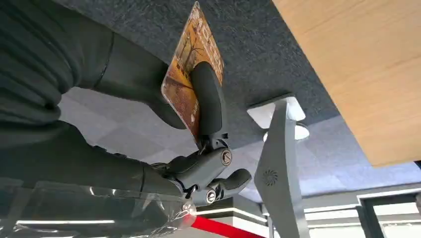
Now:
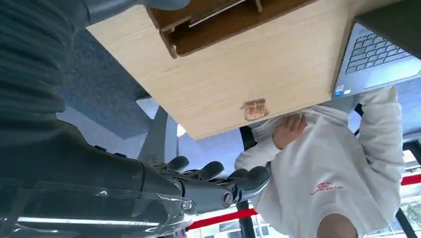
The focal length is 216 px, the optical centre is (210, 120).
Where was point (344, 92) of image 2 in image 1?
out of view
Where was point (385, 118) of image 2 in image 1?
out of view
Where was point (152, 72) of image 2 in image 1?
[360, 73]
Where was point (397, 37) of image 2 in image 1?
out of view
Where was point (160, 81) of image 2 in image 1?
[365, 87]
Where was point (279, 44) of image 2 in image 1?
out of view
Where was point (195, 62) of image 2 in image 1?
out of view
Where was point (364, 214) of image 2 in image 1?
out of view
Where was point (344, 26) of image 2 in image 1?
out of view
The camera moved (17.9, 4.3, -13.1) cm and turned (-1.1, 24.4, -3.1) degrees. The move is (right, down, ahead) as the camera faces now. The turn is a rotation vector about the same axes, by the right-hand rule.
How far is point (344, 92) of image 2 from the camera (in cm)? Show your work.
In image 1: out of view, so can't triangulate
Estimated depth ≈ 57.3 cm
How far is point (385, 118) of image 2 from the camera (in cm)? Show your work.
In image 1: out of view, so can't triangulate
Estimated depth ≈ 78.3 cm
